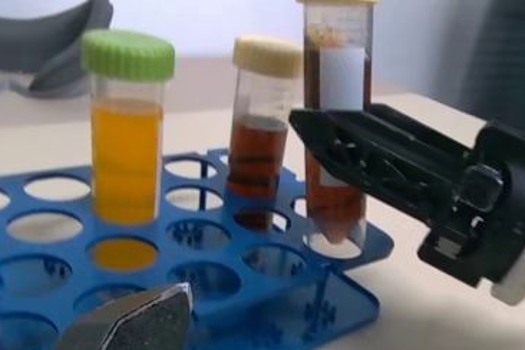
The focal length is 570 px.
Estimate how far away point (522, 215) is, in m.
0.223
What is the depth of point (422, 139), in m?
0.259
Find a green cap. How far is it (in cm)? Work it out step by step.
Pixel: (122, 55)
Endpoints: (82, 55), (174, 55)
Apparent size = 174 - 82 = 92 px
True size ≈ 3.7 cm
Distance = focal length * true size / apparent size = 570 * 3.7 / 92 = 22.9 cm
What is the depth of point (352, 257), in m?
0.276
